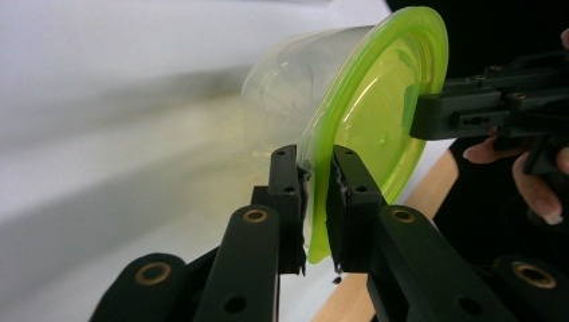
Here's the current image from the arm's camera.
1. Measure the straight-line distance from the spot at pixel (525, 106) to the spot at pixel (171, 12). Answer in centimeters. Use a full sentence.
The segment joining the spot at pixel (525, 106) and the spot at pixel (171, 12) has a length of 20.8 centimeters.
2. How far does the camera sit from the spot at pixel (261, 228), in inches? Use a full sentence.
Looking through the camera, the spot at pixel (261, 228) is about 2.6 inches away.
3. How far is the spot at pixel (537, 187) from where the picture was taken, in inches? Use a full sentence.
From the lens, the spot at pixel (537, 187) is about 7.3 inches away.
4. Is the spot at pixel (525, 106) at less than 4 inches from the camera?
no
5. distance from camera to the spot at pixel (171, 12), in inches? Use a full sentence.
The camera sees the spot at pixel (171, 12) at a depth of 7.5 inches.
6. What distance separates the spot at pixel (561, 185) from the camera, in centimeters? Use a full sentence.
In this image, the depth of the spot at pixel (561, 185) is roughly 17.7 centimeters.
